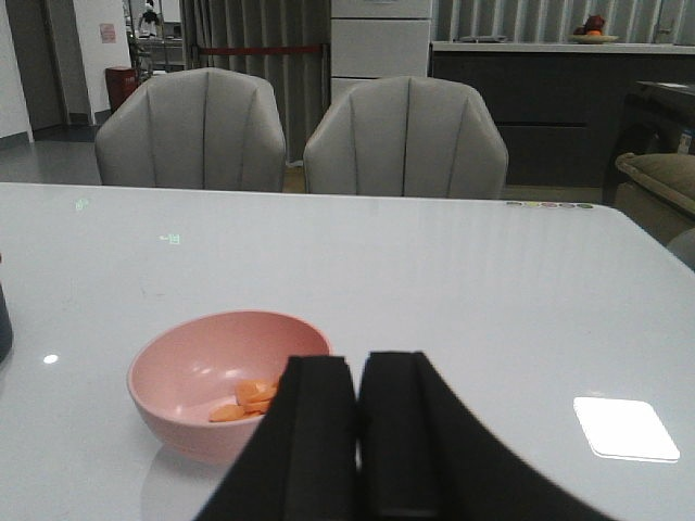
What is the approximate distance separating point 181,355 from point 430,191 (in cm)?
102.0

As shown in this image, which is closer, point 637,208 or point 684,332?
point 684,332

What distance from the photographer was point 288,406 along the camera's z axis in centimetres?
9.7

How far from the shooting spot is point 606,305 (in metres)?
0.57

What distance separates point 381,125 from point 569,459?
107.6 cm

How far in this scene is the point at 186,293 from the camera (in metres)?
0.58

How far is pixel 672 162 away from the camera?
4.800ft

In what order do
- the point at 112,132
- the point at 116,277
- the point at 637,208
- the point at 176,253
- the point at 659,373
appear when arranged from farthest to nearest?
the point at 637,208 → the point at 112,132 → the point at 176,253 → the point at 116,277 → the point at 659,373

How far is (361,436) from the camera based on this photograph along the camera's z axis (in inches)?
3.70

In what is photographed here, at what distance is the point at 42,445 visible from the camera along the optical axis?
1.217 feet

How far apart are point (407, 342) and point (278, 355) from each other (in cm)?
13.3

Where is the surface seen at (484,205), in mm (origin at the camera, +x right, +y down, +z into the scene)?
(234, -70, 889)

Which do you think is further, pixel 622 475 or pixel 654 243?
pixel 654 243

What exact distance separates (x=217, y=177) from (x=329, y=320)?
994 mm

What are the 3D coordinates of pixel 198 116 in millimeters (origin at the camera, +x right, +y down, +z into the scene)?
(-389, -350, 1429)

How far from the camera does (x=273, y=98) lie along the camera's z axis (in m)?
1.39

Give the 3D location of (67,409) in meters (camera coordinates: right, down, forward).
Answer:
(-0.207, 0.121, 0.405)

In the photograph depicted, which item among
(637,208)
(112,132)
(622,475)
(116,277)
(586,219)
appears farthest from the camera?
(637,208)

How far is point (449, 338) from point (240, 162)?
1012 mm

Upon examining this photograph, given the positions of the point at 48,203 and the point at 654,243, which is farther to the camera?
the point at 48,203

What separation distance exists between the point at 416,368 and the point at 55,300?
55.6 cm

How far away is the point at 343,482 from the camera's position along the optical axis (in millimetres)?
81

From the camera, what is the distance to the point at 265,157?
131.9 centimetres
